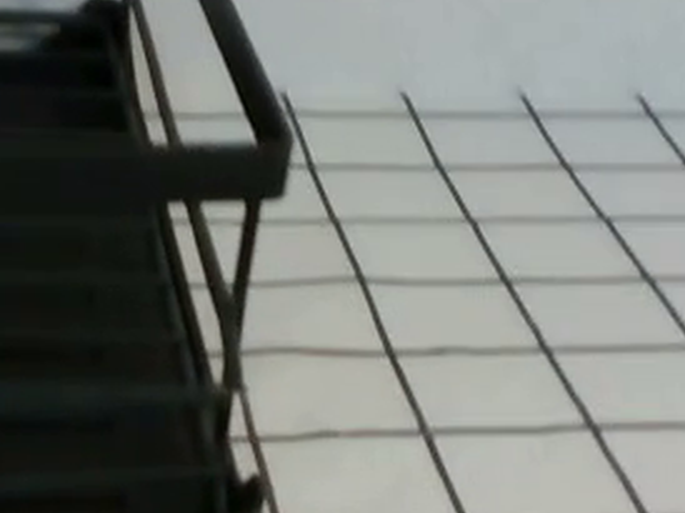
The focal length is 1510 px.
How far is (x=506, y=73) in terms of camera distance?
1.973 feet

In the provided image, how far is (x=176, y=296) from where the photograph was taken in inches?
15.87

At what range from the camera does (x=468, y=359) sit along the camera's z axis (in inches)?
17.58

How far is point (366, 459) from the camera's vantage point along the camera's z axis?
0.394 meters

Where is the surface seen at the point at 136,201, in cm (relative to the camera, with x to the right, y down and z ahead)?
(-3.5, -0.9, 25.3)

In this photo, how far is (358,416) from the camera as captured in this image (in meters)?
0.409

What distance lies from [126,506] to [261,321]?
12.3 centimetres

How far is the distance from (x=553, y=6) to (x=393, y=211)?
125 millimetres

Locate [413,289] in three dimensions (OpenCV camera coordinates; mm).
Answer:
(22, 10, 475)

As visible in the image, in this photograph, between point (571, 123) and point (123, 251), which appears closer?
point (123, 251)

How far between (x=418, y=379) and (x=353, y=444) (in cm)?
4.3

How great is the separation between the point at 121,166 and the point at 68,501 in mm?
104

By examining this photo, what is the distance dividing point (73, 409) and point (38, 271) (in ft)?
0.212

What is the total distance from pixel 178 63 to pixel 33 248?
0.506ft

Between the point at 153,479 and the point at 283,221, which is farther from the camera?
the point at 283,221

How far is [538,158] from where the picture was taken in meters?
0.566

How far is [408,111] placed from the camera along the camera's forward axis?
0.584 m

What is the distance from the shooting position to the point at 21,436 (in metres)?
0.340

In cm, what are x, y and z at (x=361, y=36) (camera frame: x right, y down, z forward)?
(0.6, -8.1, 57.2)

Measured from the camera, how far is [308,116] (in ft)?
1.867

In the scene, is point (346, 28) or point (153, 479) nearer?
point (153, 479)
